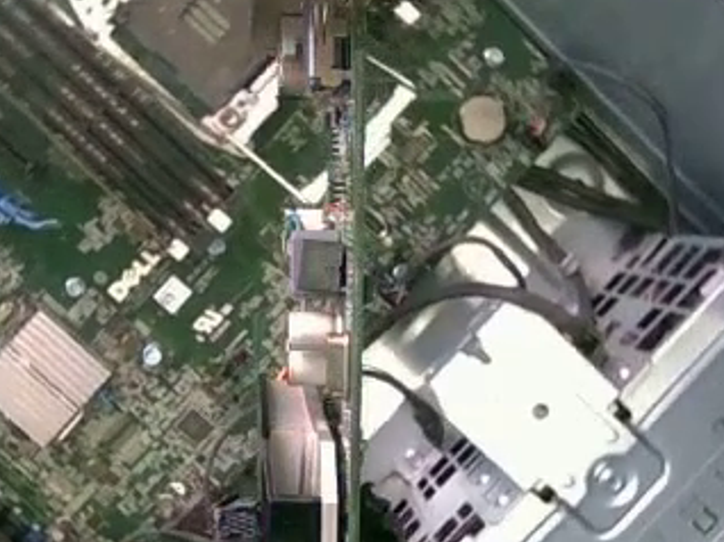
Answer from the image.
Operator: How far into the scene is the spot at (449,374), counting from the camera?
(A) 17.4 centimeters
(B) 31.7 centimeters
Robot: B
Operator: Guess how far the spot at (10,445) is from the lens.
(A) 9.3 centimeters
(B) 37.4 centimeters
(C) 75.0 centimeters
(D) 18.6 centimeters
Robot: B
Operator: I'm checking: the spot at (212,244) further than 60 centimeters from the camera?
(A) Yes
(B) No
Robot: B
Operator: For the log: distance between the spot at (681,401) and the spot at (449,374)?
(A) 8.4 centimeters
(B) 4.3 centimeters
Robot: A
